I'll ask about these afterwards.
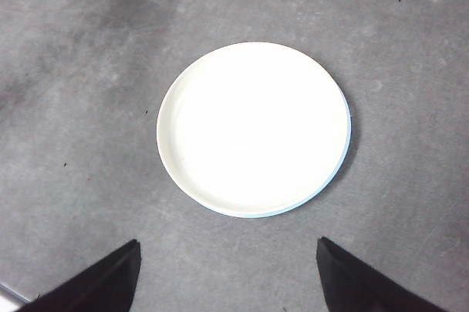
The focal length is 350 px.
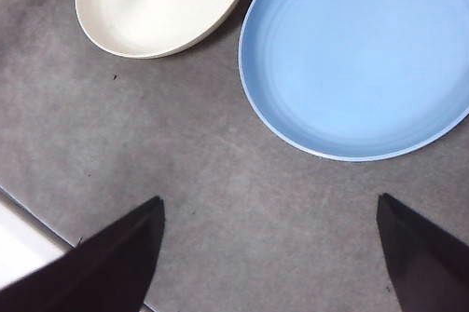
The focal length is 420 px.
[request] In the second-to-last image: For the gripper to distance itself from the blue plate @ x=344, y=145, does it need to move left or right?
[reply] left
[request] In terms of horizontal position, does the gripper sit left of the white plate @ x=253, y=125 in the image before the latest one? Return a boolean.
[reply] true
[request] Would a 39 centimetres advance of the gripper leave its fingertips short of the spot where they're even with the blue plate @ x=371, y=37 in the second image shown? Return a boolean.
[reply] false
